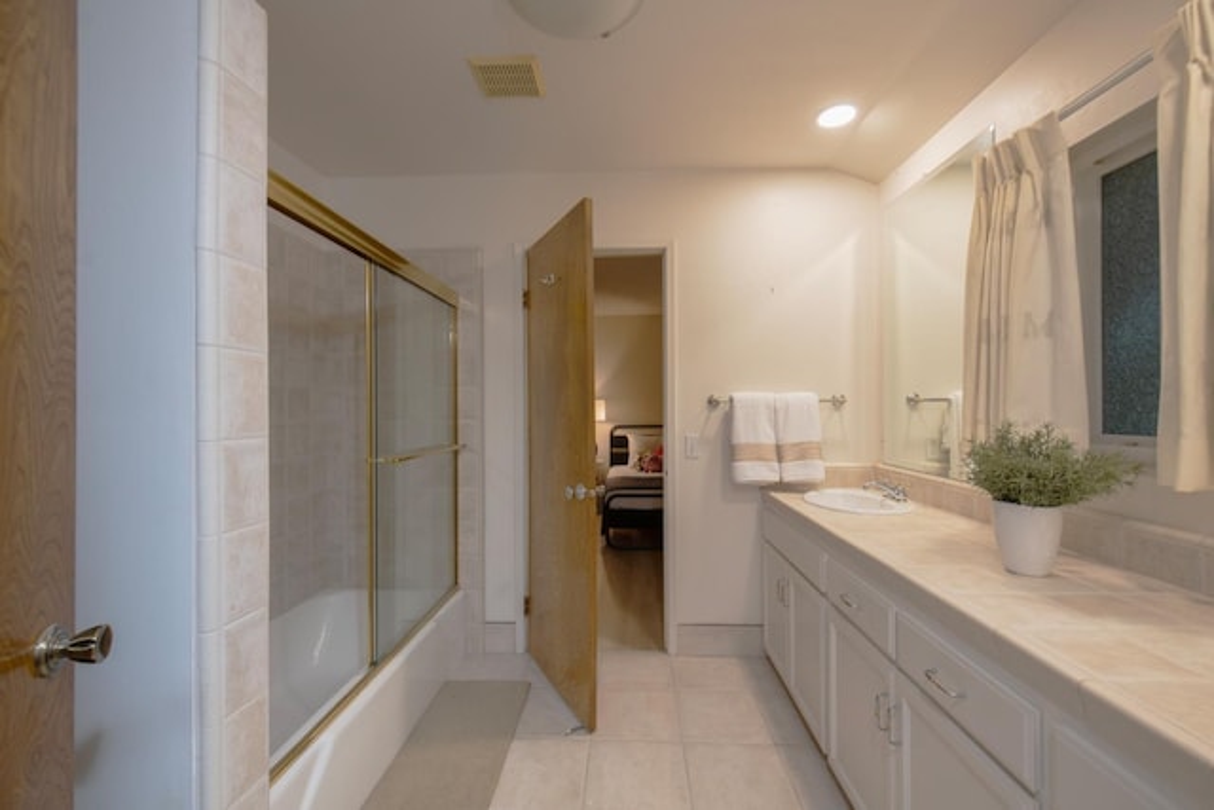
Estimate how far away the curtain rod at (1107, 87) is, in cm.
131.7
